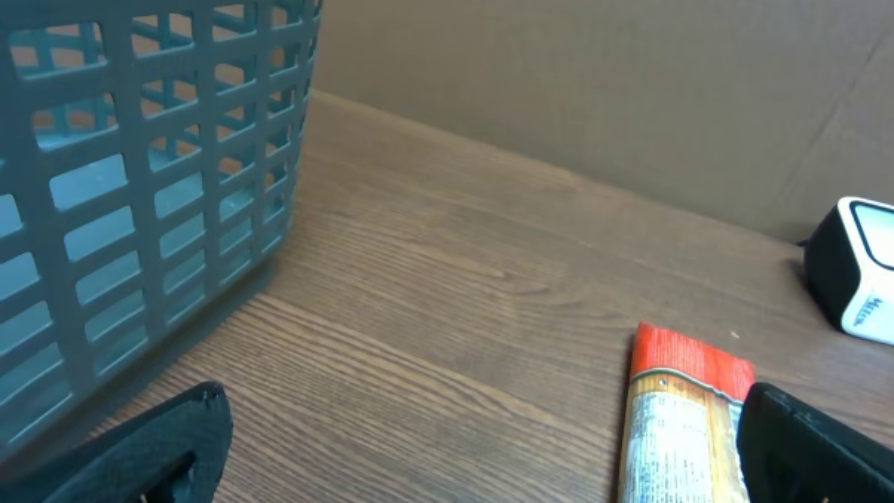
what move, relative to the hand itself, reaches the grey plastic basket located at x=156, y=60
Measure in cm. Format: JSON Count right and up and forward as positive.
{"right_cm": -11.3, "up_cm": 5.5, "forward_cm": 11.0}
